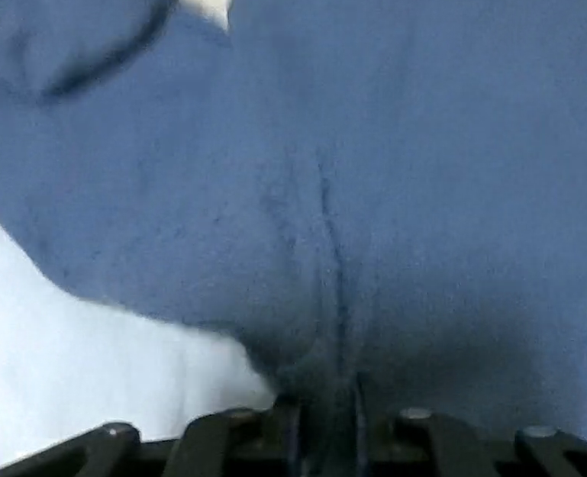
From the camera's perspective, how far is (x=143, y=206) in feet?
0.690

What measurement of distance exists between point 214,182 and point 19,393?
0.345 feet

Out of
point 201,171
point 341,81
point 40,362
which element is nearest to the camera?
point 40,362

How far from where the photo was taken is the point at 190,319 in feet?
0.640

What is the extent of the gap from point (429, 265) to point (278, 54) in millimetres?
119

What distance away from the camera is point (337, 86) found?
243 millimetres

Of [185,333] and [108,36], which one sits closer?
[185,333]

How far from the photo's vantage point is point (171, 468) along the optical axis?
84mm

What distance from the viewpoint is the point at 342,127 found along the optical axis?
230 millimetres

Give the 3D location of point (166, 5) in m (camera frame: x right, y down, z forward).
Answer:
(-0.063, -0.113, 0.257)

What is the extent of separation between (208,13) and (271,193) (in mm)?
114

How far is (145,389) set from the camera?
18.6 cm

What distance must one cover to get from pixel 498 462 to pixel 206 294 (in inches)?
4.98

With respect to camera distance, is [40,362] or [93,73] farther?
[93,73]

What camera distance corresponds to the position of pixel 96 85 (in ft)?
0.780

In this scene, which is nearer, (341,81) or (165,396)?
(165,396)

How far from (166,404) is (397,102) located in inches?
6.20

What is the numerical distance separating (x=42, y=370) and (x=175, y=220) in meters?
0.073

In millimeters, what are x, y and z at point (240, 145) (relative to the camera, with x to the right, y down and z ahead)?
(-21, -36, 219)

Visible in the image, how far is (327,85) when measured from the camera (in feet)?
0.795

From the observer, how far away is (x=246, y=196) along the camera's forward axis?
209 mm

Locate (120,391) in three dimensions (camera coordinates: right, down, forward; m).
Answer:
(-0.059, 0.052, 0.184)

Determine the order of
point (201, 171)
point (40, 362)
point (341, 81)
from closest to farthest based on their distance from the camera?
point (40, 362) → point (201, 171) → point (341, 81)
